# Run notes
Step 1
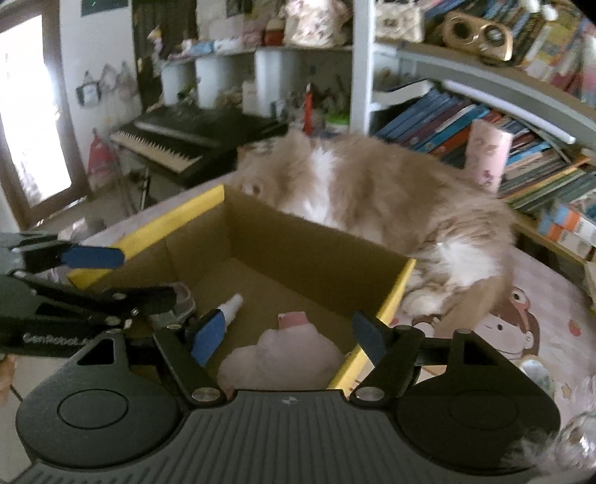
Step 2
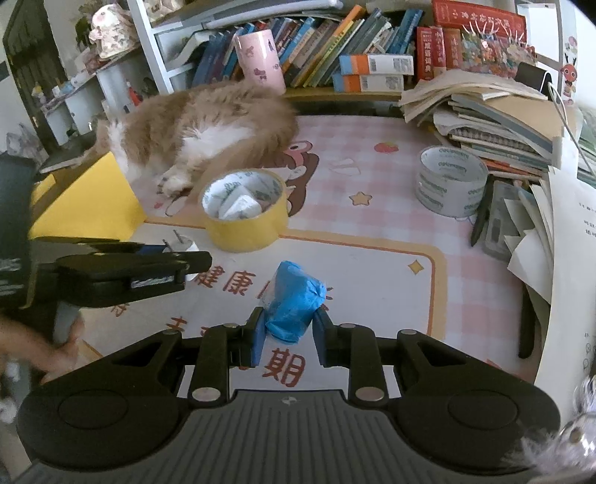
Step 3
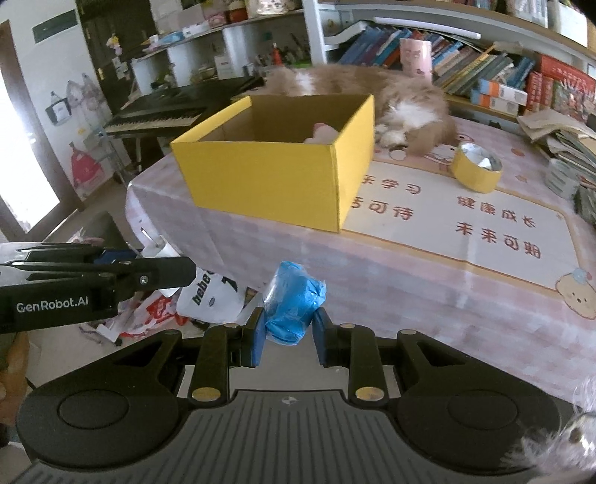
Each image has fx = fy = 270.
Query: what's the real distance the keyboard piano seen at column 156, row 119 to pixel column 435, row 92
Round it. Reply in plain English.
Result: Around 96 centimetres, point to point.
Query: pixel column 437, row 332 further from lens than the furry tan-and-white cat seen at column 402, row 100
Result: no
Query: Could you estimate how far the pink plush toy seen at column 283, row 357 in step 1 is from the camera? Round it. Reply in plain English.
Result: Somewhere near 19 centimetres.
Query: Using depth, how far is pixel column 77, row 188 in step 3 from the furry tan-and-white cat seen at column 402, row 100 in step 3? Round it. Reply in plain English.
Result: About 275 centimetres apart.
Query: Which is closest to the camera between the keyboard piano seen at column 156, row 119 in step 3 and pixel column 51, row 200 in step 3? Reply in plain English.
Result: It looks like the keyboard piano seen at column 156, row 119 in step 3 is nearer.
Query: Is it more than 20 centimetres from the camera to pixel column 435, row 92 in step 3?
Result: yes
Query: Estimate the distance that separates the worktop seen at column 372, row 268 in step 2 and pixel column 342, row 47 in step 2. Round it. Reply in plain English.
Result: It's about 50 centimetres.
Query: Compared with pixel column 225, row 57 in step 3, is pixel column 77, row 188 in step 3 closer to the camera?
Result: no
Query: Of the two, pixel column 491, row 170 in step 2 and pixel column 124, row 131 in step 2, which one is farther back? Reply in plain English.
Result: Pixel column 124, row 131 in step 2, it's more distant.
